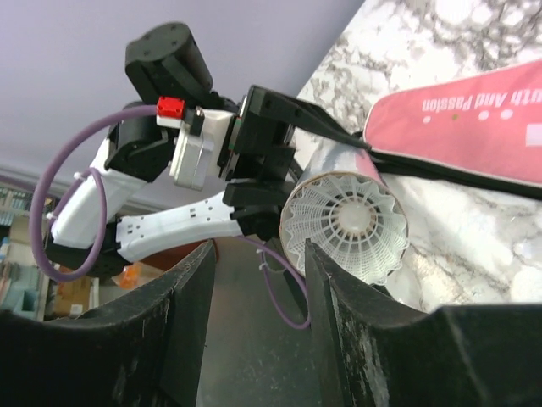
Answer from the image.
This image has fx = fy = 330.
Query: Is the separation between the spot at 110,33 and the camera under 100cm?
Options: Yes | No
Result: Yes
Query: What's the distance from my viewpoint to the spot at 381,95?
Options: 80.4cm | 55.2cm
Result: 55.2cm
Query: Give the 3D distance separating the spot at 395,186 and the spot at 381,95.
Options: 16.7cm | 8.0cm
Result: 16.7cm
